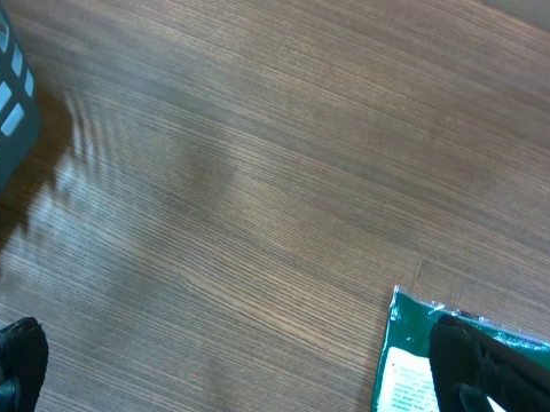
**If the end effector should aim straight at the green packet, what in-plane move is needed?
Options: 4.5 inches right and 6.0 inches down | 4.5 inches left and 6.0 inches up | 4.5 inches right and 6.0 inches up | 4.5 inches left and 6.0 inches down**
4.5 inches right and 6.0 inches down

**What is the distance between the camera and the green packet?
Options: 10.2 inches | 21.2 inches**
10.2 inches

